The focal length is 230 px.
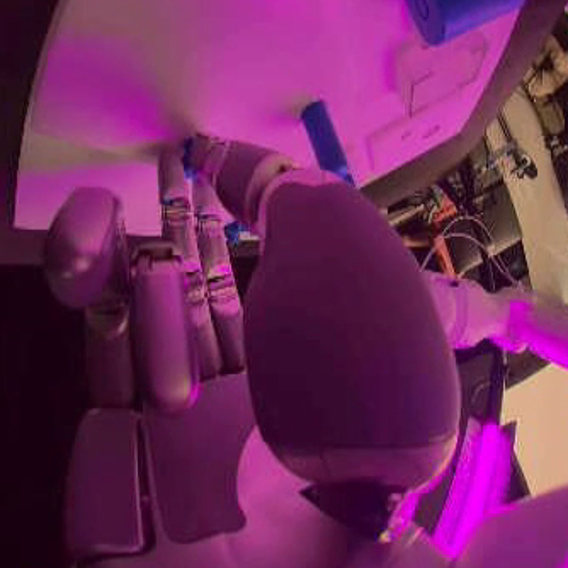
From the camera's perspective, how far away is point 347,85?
123mm

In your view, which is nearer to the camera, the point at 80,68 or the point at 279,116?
the point at 80,68

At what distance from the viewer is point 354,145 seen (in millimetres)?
199

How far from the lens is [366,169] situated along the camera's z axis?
274 millimetres

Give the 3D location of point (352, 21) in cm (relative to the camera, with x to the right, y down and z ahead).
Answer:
(3.8, -10.1, 7.9)

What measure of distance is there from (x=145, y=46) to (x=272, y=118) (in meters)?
0.09

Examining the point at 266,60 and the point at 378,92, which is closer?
the point at 266,60

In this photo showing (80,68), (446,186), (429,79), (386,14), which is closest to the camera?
(80,68)

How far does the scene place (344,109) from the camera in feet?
0.47

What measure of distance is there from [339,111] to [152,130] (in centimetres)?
12.7

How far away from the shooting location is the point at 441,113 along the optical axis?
0.19 m

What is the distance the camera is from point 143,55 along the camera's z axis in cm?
5.8

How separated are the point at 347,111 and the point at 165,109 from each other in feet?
0.42

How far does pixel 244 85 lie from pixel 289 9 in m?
0.04

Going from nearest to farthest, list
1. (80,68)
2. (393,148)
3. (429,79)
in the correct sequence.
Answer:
(80,68) → (429,79) → (393,148)

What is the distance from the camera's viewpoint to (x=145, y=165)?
11.4 cm

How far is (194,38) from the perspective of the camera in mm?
63

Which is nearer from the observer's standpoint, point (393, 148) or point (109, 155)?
point (109, 155)

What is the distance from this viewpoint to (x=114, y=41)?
0.153ft

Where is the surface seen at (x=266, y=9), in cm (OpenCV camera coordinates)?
(-0.5, -8.7, 6.3)

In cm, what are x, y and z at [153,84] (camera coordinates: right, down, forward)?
(-5.6, -6.8, 7.2)

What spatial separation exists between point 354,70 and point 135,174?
5.86 inches

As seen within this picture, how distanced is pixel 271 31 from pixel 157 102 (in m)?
0.06
